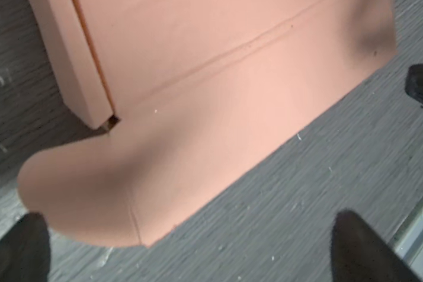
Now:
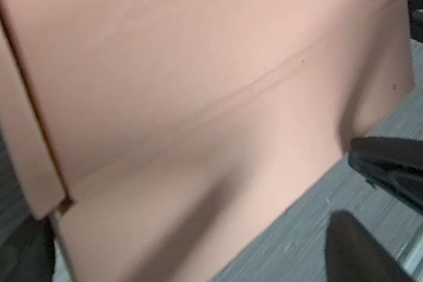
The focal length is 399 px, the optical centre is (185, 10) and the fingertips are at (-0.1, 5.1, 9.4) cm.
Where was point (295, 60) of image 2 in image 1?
[285, 25]
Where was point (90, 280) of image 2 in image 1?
[132, 178]
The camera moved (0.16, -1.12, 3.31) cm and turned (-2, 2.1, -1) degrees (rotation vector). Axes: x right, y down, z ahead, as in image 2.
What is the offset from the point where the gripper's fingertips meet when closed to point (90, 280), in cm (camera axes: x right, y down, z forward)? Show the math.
Match in image 1: (132, 178)
Lens distortion: small
With the camera's turn undone = (132, 178) rotated by (2, -2.1, 1) degrees = (115, 162)
Shift in y = 162 - 280 = -118 px
Pixels from centre = 162 - 10 = 152 px
Depth = (focal length * move down - pixels from centre * move ahead) / shift = (399 * (-1.12) - 152 * 3.31) / (-118) = (-446.88 - 503.12) / (-118) = -950 / (-118) = 8.1 cm
Right of the camera: about -1.9 cm
Down from the camera: about 5.1 cm
From the fingertips = (right, down, depth) - fingertips = (-1.9, 5.1, 8.1) - (-0.1, 5.1, 9.4) = (-1.8, 0.0, -1.3) cm
Would the fingertips close on that exact spot? yes
